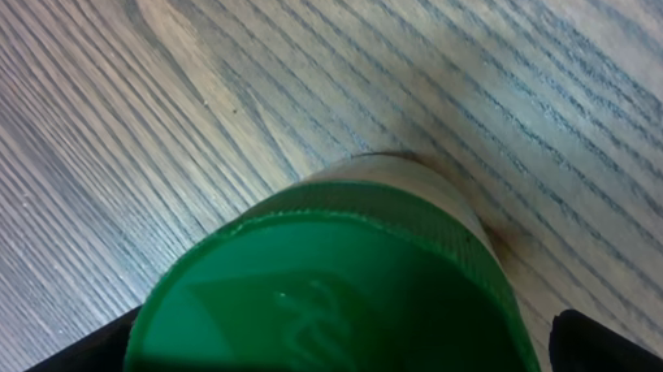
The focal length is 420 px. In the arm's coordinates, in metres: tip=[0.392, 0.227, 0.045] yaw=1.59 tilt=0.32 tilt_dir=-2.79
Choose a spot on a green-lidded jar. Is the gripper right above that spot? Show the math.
Green-lidded jar: pixel (336, 307)
Spot straight below the gripper: (384, 258)
Error right in the image: about -0.001 m
Error up in the image: about 0.020 m (measured parallel to the ground, though from here the point appears below the landing spot)
Image right, in the arm's axes = (cos(yaw), sin(yaw)) = (cos(1.59), sin(1.59)) = (-0.019, 1.000)
Image up, in the arm's axes = (-sin(yaw), cos(yaw)) = (-1.000, -0.019)
Move = error right * image right + error up * image up = -0.001 * (-0.019, 1.000) + 0.020 * (-1.000, -0.019) = (-0.020, -0.001) m
Goal = tip + move = (0.392, 0.227) + (-0.020, -0.001) = (0.372, 0.226) m
Distance to move = sqrt((-0.020)^2 + (-0.001)^2) = 0.02002 m
Lined up (within 0.02 m)? 0.02002 >= 0.02, so no
